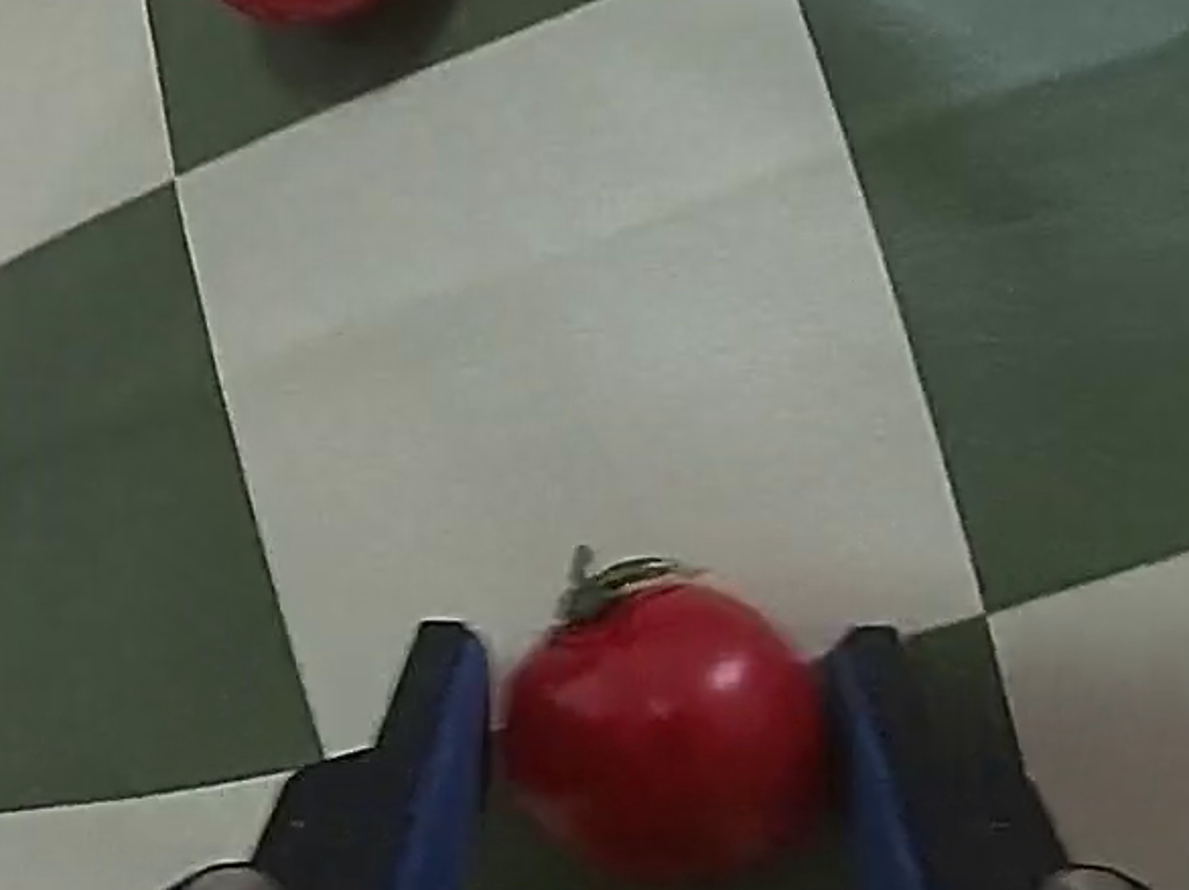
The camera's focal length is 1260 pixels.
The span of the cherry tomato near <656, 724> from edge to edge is 1.2 inches.
